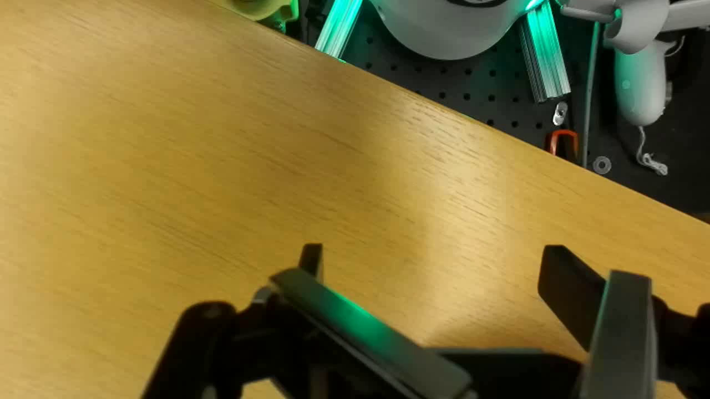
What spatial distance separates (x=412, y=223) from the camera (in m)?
0.268

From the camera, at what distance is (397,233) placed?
26.8cm

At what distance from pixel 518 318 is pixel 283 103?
0.691 feet

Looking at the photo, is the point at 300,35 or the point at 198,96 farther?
the point at 300,35

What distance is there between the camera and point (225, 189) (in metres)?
0.264

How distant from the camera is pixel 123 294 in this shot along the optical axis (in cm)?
26.3

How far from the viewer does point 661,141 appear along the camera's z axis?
17.19 inches

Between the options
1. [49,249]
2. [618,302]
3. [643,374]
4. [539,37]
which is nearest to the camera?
[643,374]

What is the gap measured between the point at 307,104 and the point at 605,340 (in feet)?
0.717

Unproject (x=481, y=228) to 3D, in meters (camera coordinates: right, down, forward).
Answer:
(0.082, 0.018, 0.270)

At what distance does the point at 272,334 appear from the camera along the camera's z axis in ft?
0.360

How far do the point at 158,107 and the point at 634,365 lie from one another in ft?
0.902

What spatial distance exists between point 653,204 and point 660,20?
13.8 centimetres

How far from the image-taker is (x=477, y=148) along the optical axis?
269 mm

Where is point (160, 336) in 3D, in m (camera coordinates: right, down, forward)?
(-0.127, 0.088, 0.263)

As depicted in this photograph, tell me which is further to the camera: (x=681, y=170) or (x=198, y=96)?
(x=681, y=170)

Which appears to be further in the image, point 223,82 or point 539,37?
point 539,37

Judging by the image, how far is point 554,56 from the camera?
0.408 meters

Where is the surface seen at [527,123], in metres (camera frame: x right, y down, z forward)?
(0.178, -0.081, 0.425)

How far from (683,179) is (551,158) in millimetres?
278

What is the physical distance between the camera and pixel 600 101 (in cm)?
43.1

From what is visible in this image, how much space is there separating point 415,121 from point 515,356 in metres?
0.196

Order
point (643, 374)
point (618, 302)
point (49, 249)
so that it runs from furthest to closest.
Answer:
point (49, 249)
point (618, 302)
point (643, 374)
